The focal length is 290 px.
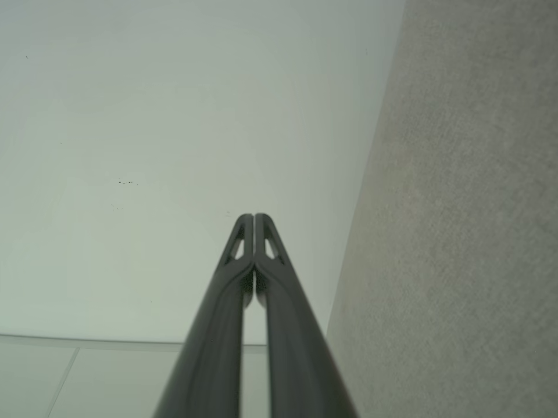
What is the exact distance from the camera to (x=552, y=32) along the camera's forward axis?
14.1cm

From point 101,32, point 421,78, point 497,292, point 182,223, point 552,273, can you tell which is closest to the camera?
point 552,273

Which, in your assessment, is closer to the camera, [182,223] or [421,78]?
[421,78]

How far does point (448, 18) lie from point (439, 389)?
0.287 m

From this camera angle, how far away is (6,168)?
58.7 centimetres

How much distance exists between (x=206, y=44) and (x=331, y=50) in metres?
0.230

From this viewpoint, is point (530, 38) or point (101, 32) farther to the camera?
point (101, 32)

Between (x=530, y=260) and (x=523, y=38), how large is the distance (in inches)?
4.72

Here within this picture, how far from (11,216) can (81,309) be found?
398mm

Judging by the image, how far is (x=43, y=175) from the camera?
60.5 cm

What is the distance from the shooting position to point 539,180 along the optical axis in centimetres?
15.2

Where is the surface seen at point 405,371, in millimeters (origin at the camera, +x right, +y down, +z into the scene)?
(120, 156, 279)

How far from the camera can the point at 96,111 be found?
0.544 meters

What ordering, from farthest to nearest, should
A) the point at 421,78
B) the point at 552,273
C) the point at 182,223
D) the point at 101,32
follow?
the point at 182,223 → the point at 101,32 → the point at 421,78 → the point at 552,273

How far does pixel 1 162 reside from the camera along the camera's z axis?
22.69 inches

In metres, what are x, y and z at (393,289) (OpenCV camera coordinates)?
(0.116, 0.082, 0.301)

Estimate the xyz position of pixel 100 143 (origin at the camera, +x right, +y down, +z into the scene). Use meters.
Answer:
(-0.392, -0.145, 0.582)

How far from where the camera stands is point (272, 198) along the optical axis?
2.301ft

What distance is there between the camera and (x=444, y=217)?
224 millimetres

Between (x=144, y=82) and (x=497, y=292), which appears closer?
(x=497, y=292)

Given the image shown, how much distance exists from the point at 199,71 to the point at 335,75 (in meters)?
0.262

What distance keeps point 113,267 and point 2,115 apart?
469 mm

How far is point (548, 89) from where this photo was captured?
5.73 inches
